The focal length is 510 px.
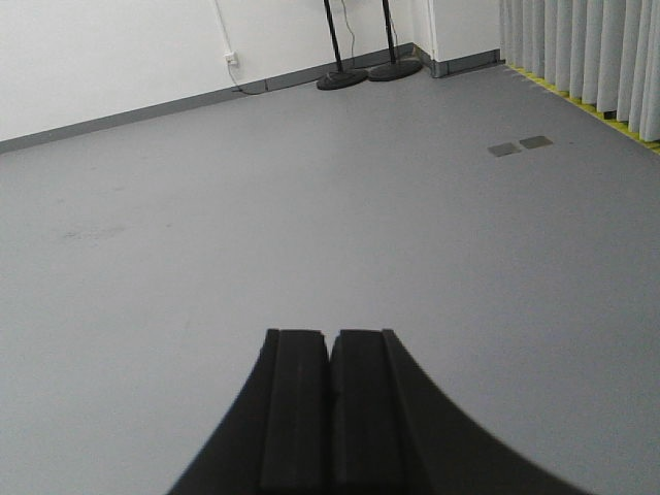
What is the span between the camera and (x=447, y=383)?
123.4cm

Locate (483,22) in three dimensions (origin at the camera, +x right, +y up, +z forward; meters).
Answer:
(0.907, 1.265, 3.130)

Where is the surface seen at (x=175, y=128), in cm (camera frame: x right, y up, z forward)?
(-111.0, 72.5, 362.7)

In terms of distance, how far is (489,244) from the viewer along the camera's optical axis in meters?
1.675

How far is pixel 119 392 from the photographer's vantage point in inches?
57.34

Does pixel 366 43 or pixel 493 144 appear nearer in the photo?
pixel 493 144

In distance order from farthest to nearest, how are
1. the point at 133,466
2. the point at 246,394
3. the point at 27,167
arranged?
the point at 27,167 > the point at 133,466 > the point at 246,394

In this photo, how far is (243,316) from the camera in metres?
1.634

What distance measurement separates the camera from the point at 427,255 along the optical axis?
1.700 m

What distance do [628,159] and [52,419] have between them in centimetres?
210.2

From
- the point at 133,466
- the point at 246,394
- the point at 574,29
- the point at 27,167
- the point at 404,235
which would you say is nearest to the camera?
the point at 246,394

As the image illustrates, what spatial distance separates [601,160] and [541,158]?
21.4 centimetres

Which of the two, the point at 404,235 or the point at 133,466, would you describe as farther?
the point at 404,235

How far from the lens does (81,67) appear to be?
12.401 ft

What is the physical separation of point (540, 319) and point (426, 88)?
214.0cm

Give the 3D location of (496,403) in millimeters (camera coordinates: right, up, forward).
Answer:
(367, -389, 1161)

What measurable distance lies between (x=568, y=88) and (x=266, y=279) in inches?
68.89

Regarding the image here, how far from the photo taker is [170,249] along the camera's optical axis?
6.974ft

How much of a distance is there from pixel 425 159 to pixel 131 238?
4.472 feet

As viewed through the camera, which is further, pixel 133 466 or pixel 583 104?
pixel 583 104

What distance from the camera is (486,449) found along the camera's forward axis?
4.00 inches

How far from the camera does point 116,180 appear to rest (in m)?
2.973

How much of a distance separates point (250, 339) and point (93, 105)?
10.250ft
